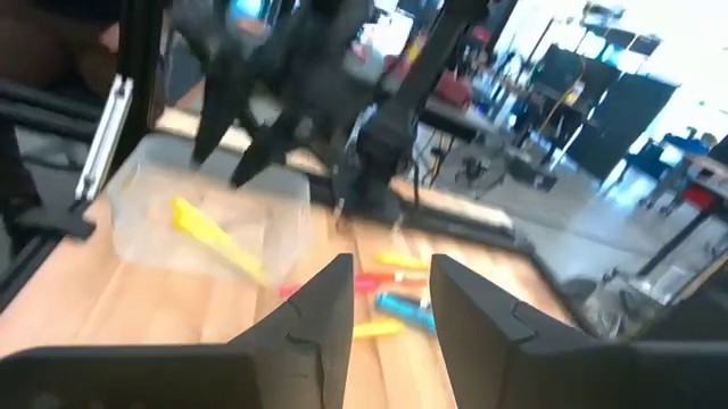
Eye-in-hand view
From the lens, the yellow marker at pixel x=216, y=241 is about 0.42 m away.
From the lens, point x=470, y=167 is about 2.85 m away.
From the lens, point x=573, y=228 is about 3.59 m away.
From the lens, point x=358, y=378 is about 0.37 m away.
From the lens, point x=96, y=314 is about 0.32 m away.
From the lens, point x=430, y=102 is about 0.91 m away.
